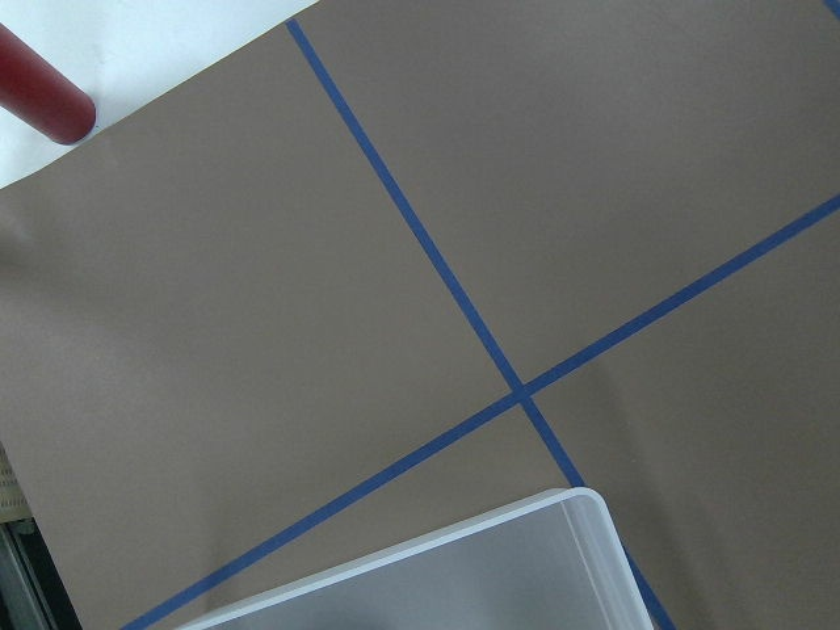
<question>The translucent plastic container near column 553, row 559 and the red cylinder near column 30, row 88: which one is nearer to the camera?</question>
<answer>the translucent plastic container</answer>
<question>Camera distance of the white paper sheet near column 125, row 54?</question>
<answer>approximately 68.4 centimetres</answer>
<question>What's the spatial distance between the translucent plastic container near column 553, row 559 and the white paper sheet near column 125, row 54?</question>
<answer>approximately 68.3 centimetres</answer>
